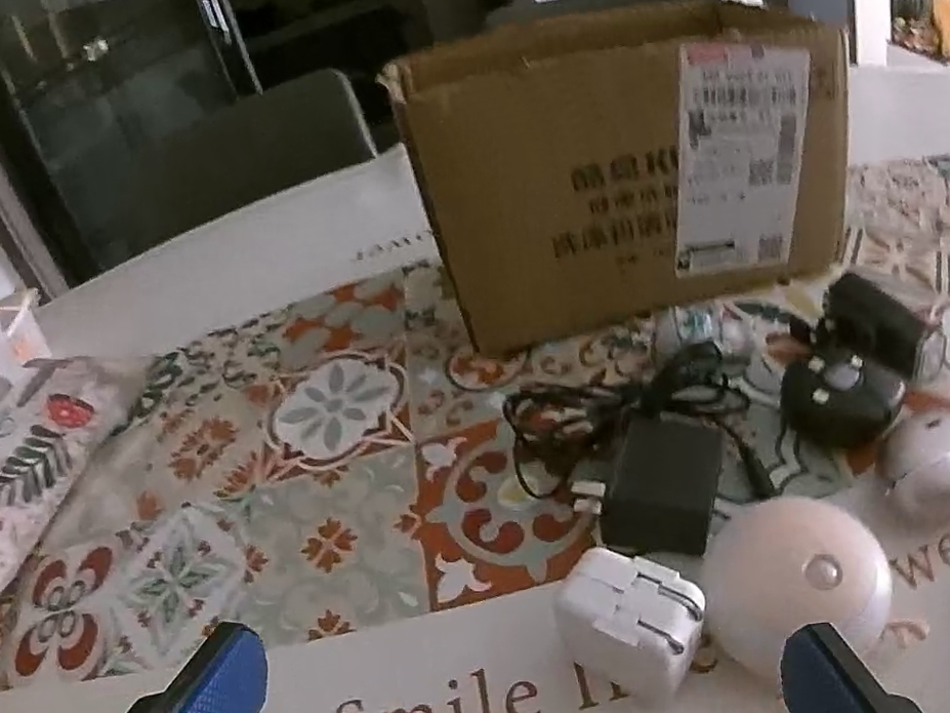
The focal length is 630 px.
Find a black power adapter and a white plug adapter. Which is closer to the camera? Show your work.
Black power adapter: at (664, 487), depth ≈ 23.4 cm
White plug adapter: at (630, 618), depth ≈ 18.3 cm
Comparison: 18.3 < 23.4
Closer: white plug adapter
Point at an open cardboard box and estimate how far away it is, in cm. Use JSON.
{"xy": [623, 174], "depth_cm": 28.1}
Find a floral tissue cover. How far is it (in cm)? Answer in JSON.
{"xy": [8, 451], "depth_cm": 31.6}
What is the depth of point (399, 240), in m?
0.49
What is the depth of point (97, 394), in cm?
37.7
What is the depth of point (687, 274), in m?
0.33
